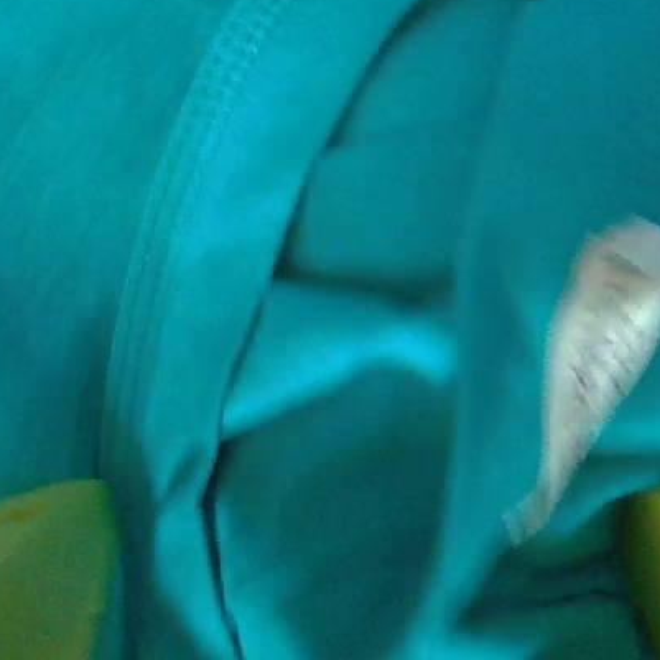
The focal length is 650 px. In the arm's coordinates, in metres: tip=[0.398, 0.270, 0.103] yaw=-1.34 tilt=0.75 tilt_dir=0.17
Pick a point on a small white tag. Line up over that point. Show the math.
Small white tag: at (599, 348)
Where the gripper would land: (364, 510)
Gap right in the picture ≈ 0.026 m
Gap up in the picture ≈ 0.019 m
Picture right, in the arm's axes = (cos(yaw), sin(yaw)) = (cos(-1.34), sin(-1.34)) = (0.229, -0.973)
Picture up, in the arm's axes = (-sin(yaw), cos(yaw)) = (0.973, 0.229)
Move = gap right × picture right + gap up × picture up = 0.026 × (0.229, -0.973) + 0.019 × (0.973, 0.229) = (0.024, -0.021) m
Target = tip + move = (0.398, 0.270) + (0.024, -0.021) = (0.422, 0.249) m
Length of the move = √(0.024² + (-0.021)²) = 0.032 m
Lined up to begin with (within 0.02 m)? 0.032 ≥ 0.02, so no
